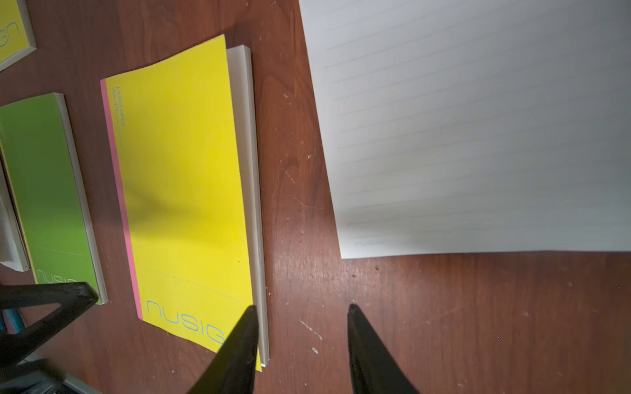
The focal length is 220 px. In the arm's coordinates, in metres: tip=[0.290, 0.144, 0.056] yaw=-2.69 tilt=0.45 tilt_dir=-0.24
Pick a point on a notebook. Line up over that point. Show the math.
Notebook: at (178, 105)
Where the gripper would land: (335, 270)
Error right in the picture ≈ -0.117 m
Error up in the picture ≈ 0.096 m
Picture right, in the arm's axes = (cos(yaw), sin(yaw)) = (cos(-2.69), sin(-2.69)) = (-0.900, -0.436)
Picture up, in the arm's axes = (-sin(yaw), cos(yaw)) = (0.436, -0.900)
Move = error right · picture right + error up · picture up = -0.117 · (-0.900, -0.436) + 0.096 · (0.436, -0.900) = (0.147, -0.035) m
Target = tip + move = (0.290, 0.144) + (0.147, -0.035) = (0.437, 0.109) m
Distance to move = √(0.147² + (-0.035)²) = 0.151 m
Lined up to begin with (within 0.02 m)? 0.151 ≥ 0.02, so no
